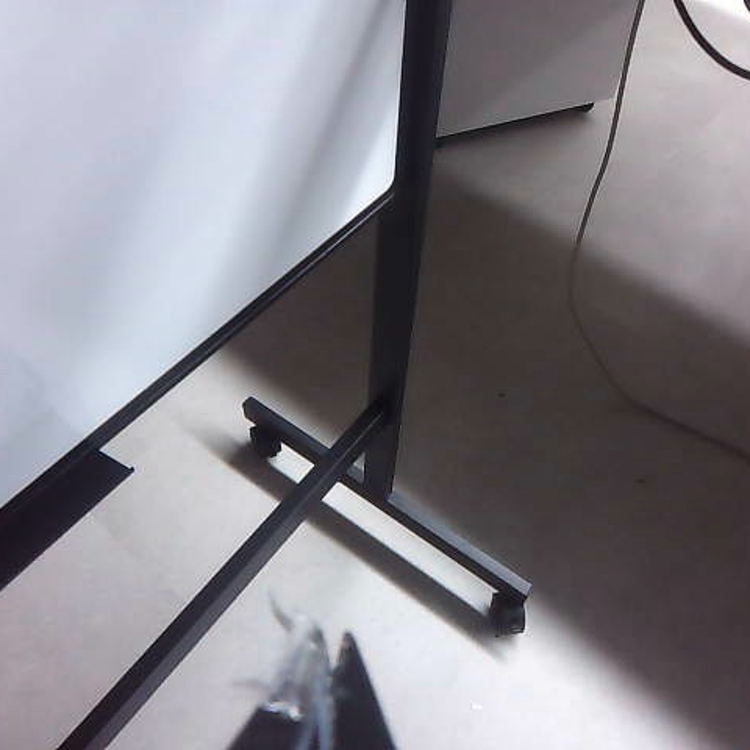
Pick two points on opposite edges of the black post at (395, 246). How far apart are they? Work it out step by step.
Actual size ≈ 4.0 cm
Edge pixels: (378, 244), (420, 249)
Size in pixels = sqrt((420 - 378)^2 + (249 - 244)^2) = 42 px
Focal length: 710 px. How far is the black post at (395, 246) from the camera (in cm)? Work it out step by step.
Distance = focal length * actual size / size in pixels = 710 * 4.0 / 42 = 67.6 cm
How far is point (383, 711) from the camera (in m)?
0.980
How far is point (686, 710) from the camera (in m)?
0.997
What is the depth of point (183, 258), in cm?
40.9
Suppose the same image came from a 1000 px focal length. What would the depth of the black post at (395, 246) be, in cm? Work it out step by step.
Distance = focal length * actual size / size in pixels = 1000 * 4.0 / 42 = 95.2 cm
